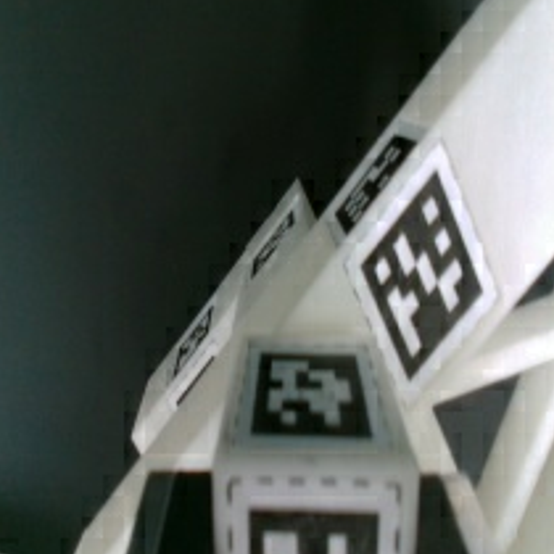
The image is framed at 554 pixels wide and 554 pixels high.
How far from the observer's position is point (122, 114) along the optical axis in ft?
0.621

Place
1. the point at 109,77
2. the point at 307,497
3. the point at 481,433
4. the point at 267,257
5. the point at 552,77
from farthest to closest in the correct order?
the point at 481,433
the point at 109,77
the point at 267,257
the point at 552,77
the point at 307,497

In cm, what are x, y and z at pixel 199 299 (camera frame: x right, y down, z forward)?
(-3.8, 0.6, 20.2)

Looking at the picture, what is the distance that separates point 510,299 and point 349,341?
0.038m

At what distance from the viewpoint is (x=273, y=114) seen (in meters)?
0.190

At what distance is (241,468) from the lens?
0.063 m

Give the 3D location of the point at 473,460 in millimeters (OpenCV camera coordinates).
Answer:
(100, 53, 213)

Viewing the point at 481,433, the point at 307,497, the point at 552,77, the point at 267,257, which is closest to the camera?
the point at 307,497

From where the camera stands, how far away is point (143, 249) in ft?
0.650

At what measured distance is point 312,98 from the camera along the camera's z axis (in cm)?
18.9

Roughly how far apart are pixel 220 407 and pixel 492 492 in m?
0.079

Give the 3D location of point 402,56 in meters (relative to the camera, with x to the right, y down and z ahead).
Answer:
(0.056, -0.055, 0.186)

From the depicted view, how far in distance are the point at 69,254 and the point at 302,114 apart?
0.379ft

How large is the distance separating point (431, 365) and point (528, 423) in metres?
0.038

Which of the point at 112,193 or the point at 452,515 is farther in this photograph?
the point at 112,193

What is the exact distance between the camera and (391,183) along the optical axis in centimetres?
9.4

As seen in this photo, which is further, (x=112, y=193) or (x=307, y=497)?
(x=112, y=193)

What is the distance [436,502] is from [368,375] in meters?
0.017

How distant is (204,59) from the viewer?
186 millimetres

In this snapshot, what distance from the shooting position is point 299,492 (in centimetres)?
6.3

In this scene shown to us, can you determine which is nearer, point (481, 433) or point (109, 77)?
point (109, 77)

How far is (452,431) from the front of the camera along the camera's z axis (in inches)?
8.33

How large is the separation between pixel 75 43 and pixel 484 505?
0.188m
